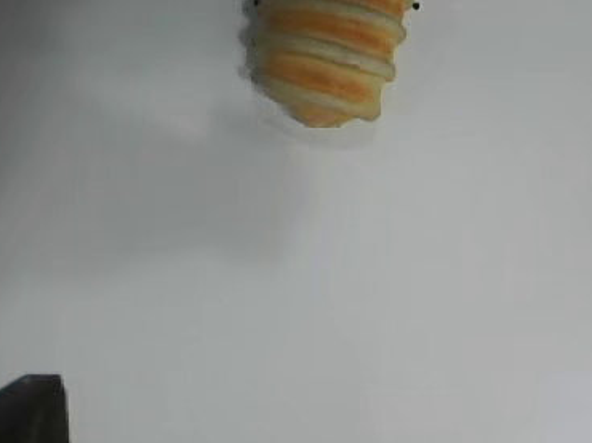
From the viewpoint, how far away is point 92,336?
1.010ft

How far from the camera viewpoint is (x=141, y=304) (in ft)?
1.003

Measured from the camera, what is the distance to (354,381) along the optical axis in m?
0.302

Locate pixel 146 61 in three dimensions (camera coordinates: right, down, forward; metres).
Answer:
(-0.053, -0.057, 0.301)

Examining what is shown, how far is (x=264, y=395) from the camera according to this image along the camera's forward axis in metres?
0.305

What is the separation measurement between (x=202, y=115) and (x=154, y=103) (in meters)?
0.018

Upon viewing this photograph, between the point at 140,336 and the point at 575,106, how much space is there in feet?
0.587

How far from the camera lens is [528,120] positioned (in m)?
0.291

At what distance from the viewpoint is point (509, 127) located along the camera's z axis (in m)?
0.292

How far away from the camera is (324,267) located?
30.0 centimetres

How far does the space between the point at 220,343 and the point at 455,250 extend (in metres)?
0.093

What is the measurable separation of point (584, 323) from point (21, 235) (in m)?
0.207

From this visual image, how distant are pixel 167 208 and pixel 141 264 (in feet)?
0.074

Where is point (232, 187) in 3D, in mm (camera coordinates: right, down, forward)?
(-23, -12, 301)

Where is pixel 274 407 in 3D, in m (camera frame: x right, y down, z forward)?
(-0.008, 0.069, 0.305)

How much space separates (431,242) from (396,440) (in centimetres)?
7.5

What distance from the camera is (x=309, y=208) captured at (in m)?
0.299

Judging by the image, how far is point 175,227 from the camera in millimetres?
303
